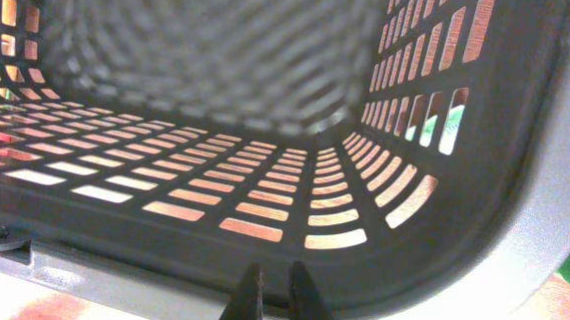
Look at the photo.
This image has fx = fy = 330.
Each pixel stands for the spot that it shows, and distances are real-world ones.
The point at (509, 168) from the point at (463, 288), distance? 36 millimetres.
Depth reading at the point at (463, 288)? 93 millimetres.
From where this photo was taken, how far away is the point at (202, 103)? 347 millimetres.
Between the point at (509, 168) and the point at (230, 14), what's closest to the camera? The point at (509, 168).
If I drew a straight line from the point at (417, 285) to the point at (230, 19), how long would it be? 311 millimetres.
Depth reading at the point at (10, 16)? 314 millimetres.
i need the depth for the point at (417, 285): 101 millimetres.
